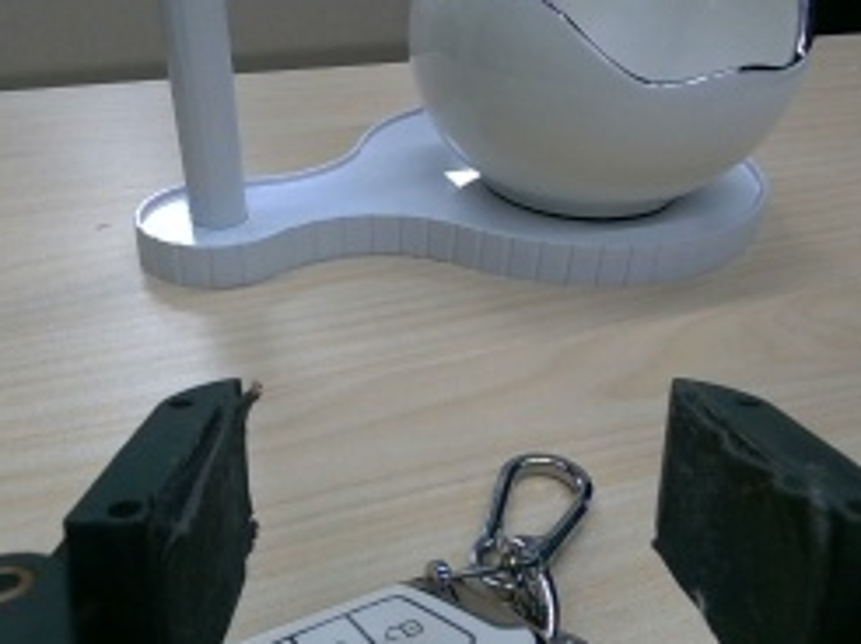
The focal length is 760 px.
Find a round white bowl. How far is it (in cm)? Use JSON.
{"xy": [610, 68], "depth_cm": 21.5}
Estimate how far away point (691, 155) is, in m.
0.24
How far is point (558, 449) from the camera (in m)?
0.19
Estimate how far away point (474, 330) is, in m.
0.23
